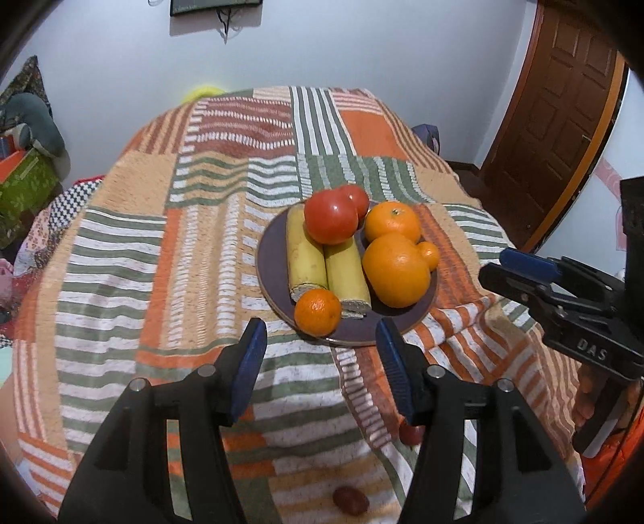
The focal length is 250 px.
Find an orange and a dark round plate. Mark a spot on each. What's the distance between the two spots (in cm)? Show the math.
Orange: at (397, 271), depth ≈ 19.8 cm
Dark round plate: at (354, 331), depth ≈ 20.8 cm
Offset across the image ≈ 6.3 cm
Depth offset = 20.8 - 19.8 = 1.0 cm
Straight-line distance = √(offset across the image² + depth offset²) = √(6.3² + 1.0²) = 6.4 cm
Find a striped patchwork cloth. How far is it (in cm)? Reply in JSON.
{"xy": [148, 284], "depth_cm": 22.3}
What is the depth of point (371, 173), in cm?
38.2
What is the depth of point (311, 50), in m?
0.875
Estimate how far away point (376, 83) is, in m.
1.110
